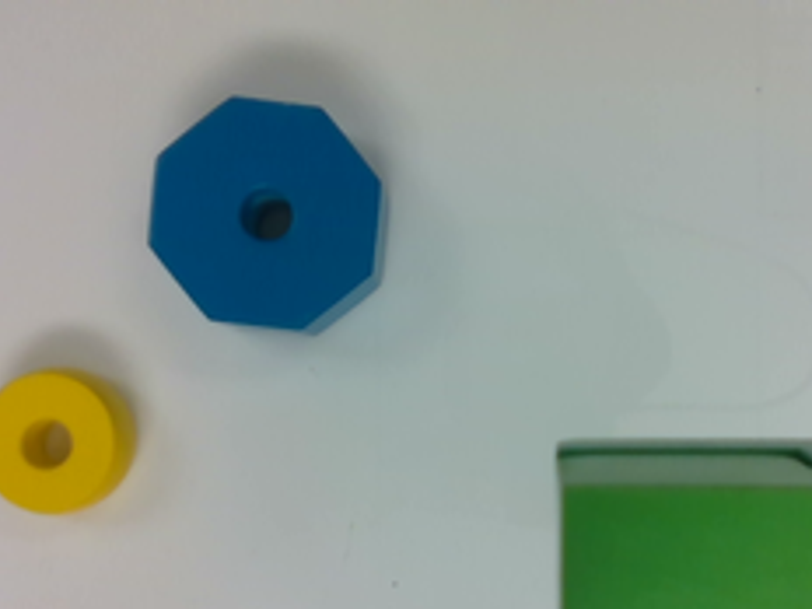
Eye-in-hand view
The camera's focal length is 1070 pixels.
* **the block @ (267, 201) width, estimated:** 2.8 inches
